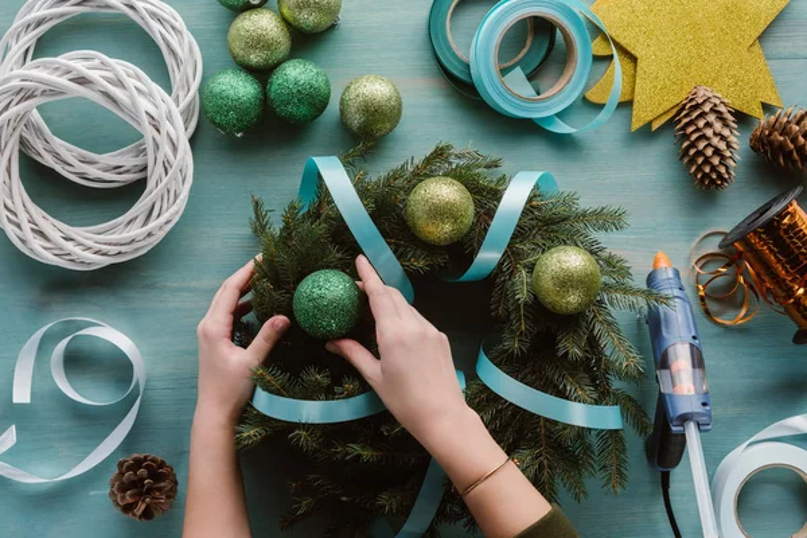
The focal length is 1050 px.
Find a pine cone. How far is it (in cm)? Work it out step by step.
Location: (708, 139)
Endpoints: (700, 86), (714, 187)
Size in pixels = √((714 - 700)² + (187 - 86)²) = 102 px
Physical size ≈ 10.3 cm
Distance = focal length × physical size / size in pixels = 1050 × 10.3 / 102 = 106.0 cm
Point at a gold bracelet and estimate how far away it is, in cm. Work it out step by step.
Location: (484, 478)
Endpoints: (460, 495), (509, 459)
Size in pixels = √((509 - 460)² + (495 - 459)²) = 61 px
Physical size ≈ 5.0 cm
Distance = focal length × physical size / size in pixels = 1050 × 5.0 / 61 = 86.1 cm
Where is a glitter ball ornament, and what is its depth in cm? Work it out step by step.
Location: (327, 304)
Endpoints: (320, 339), (334, 269)
Size in pixels = √((334 - 320)² + (339 - 269)²) = 71 px
Physical size ≈ 6.0 cm
Distance = focal length × physical size / size in pixels = 1050 × 6.0 / 71 = 88.7 cm
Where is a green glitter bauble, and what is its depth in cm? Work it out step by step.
Location: (440, 210)
Endpoints: (406, 215), (474, 207)
Size in pixels = √((474 - 406)² + (215 - 207)²) = 68 px
Physical size ≈ 5.9 cm
Distance = focal length × physical size / size in pixels = 1050 × 5.9 / 68 = 91.1 cm
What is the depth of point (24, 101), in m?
0.979
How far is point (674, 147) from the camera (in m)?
1.094
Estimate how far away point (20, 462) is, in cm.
105.0
